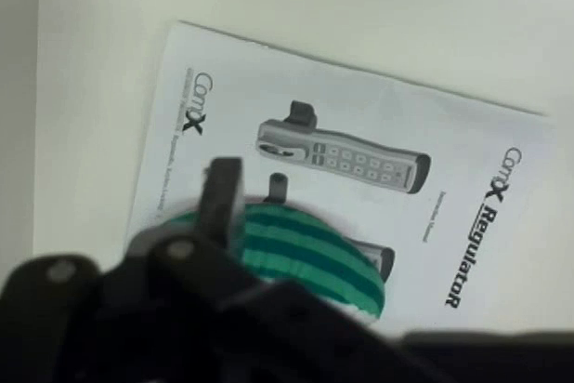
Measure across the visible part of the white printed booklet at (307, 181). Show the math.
Physical size ~ 21.6 cm
Endpoints: (145, 139), (513, 235)
Size in pixels = sqrt((513 - 145)**2 + (235 - 139)**2) = 380 px
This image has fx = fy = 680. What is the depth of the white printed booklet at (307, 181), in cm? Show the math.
Depth = focal length * physical size / size in pixels = 680 * 21.6 / 380 = 38.7 cm
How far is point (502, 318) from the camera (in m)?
0.411
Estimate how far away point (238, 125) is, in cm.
37.5
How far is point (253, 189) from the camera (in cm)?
38.9
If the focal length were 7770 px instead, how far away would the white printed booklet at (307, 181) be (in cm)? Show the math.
Depth = focal length * physical size / size in pixels = 7770 * 21.6 / 380 = 441.7 cm
